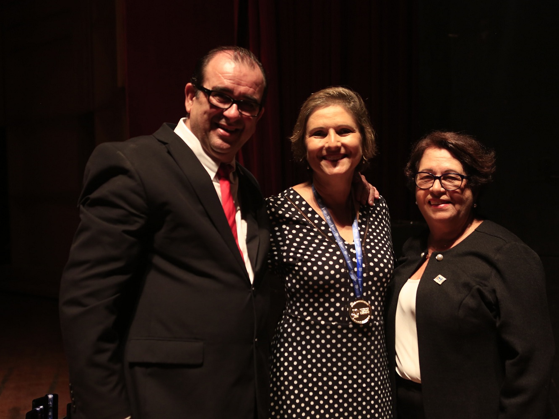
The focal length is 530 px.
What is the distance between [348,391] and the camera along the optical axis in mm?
1854

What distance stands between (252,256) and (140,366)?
45cm

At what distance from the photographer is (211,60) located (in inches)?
64.4

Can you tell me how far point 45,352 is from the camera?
423 centimetres

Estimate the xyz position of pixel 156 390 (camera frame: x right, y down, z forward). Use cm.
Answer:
(-33, 49, 143)

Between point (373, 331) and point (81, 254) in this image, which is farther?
point (373, 331)

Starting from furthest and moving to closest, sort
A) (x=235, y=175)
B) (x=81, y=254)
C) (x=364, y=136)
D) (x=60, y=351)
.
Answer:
1. (x=60, y=351)
2. (x=364, y=136)
3. (x=235, y=175)
4. (x=81, y=254)

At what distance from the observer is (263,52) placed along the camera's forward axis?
10.9 ft

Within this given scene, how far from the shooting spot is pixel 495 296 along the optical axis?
5.68 feet

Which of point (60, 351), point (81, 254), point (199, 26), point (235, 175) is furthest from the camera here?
point (60, 351)

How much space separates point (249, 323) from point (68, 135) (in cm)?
504

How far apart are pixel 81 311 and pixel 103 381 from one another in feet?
0.62

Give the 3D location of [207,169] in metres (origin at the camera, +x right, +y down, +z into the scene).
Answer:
(-0.22, -0.12, 1.63)

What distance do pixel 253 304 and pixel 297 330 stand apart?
389mm

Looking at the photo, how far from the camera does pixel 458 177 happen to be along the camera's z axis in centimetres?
190

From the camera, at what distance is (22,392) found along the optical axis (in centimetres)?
340

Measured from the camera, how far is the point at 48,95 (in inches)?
237

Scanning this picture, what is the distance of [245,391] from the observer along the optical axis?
1.56m

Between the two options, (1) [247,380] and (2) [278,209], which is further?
(2) [278,209]

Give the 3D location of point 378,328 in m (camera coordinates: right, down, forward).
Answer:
(0.36, 0.44, 1.93)

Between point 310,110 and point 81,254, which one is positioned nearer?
point 81,254

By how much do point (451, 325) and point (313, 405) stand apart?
1.81ft

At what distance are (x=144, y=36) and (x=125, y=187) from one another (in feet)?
7.12
